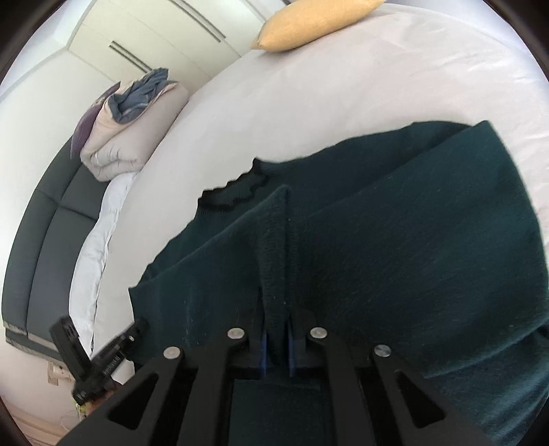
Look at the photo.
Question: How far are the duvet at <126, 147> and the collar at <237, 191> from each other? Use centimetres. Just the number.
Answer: 102.2

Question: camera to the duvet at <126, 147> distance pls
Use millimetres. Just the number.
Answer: 827

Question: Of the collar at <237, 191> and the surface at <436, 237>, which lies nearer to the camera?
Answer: surface at <436, 237>

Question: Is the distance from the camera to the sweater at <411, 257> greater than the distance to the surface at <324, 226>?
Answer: No.

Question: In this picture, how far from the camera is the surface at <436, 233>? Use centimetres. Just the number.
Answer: 9.7

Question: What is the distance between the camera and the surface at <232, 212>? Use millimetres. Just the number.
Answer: 228

